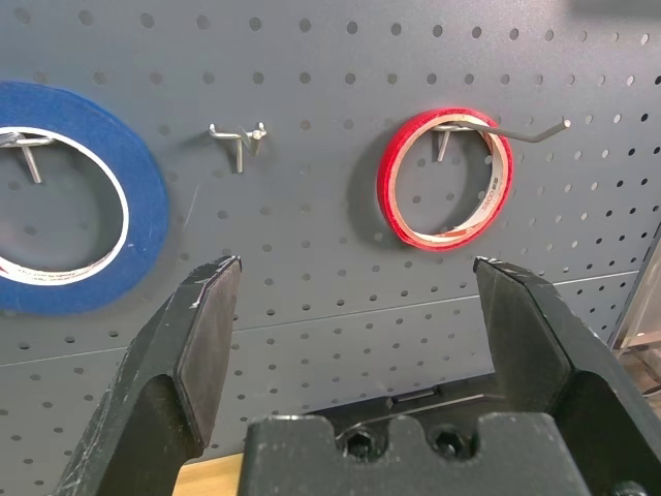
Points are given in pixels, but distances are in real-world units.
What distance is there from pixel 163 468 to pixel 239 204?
175 mm

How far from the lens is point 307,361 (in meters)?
0.299

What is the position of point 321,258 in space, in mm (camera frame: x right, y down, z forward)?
(-3, 7, 266)

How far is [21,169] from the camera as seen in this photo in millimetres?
198

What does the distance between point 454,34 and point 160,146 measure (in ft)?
0.568

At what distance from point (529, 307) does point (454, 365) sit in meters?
0.269

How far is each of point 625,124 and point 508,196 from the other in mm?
97

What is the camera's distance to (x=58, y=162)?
201 millimetres

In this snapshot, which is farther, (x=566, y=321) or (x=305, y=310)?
(x=305, y=310)

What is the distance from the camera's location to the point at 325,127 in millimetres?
231

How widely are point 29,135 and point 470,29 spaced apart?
0.235 metres

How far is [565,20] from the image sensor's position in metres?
0.241

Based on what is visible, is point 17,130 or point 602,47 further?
point 602,47

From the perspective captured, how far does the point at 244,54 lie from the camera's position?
0.672 feet

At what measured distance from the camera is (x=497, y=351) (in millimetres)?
110

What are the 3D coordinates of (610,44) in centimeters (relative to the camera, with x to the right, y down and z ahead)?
(17.9, -12.8, 25.5)

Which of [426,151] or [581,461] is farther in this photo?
[426,151]

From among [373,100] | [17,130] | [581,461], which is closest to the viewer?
[581,461]

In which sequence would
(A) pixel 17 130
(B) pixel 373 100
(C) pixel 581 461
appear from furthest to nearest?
(B) pixel 373 100
(A) pixel 17 130
(C) pixel 581 461

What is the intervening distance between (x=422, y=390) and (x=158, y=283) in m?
0.229

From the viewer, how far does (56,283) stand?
21.4 centimetres

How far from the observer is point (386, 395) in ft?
1.099

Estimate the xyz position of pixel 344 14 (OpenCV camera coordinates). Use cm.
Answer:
(0.9, -12.0, 20.9)
